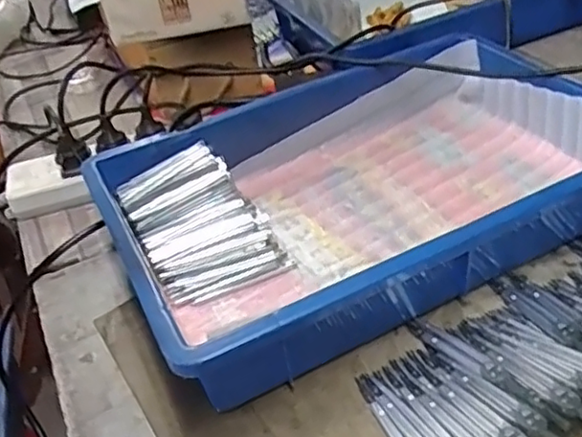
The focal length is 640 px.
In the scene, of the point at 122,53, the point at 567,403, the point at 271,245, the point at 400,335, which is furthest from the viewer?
the point at 122,53

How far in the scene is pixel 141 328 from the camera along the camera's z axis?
1.656 feet

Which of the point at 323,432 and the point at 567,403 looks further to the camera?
the point at 323,432

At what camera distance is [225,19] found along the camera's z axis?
70.6 cm

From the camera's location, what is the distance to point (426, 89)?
67.5cm

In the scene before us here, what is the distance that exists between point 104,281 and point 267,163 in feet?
0.64

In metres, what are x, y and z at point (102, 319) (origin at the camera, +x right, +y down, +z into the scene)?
(-0.153, 0.082, 0.523)

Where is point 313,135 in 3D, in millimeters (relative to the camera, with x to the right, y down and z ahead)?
(23, -84, 649)

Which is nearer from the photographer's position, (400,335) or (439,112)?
(400,335)

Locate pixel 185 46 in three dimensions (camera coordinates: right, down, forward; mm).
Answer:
(-116, -188, 715)

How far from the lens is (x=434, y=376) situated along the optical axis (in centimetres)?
41.7

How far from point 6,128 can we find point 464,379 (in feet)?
2.08

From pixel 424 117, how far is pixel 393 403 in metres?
0.36

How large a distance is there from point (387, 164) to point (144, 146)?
0.765 ft

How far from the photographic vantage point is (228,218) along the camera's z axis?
53.9 cm

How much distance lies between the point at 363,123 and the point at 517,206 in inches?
10.03

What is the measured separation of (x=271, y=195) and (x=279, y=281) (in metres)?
0.12

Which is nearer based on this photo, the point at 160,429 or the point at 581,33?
the point at 160,429

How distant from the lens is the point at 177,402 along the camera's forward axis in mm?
442

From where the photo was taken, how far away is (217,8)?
688 millimetres

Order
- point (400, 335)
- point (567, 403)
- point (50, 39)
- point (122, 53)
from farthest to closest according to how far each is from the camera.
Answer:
point (50, 39), point (122, 53), point (400, 335), point (567, 403)

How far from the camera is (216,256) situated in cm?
52.6

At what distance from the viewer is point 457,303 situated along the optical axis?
1.581 ft
